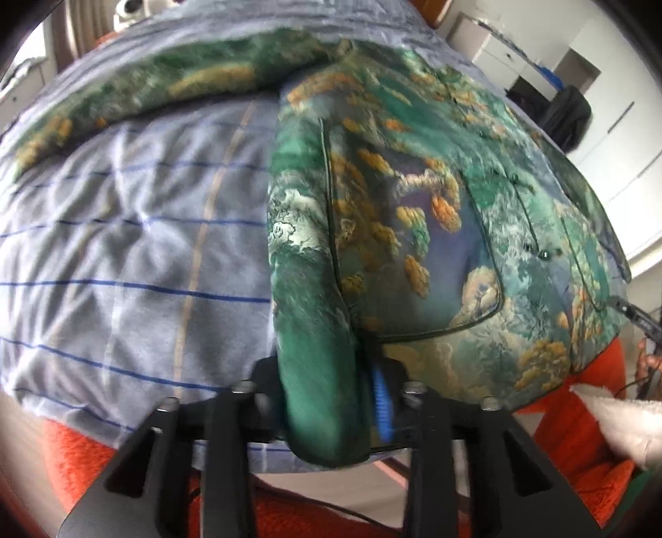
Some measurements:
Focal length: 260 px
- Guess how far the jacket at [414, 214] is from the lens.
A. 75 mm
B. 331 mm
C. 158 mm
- C
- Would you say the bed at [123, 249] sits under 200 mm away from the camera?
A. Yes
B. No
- A
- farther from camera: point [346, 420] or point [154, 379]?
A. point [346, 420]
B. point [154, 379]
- B
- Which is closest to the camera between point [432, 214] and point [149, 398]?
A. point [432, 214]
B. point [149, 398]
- B
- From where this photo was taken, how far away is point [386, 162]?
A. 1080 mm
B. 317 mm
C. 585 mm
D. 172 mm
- D
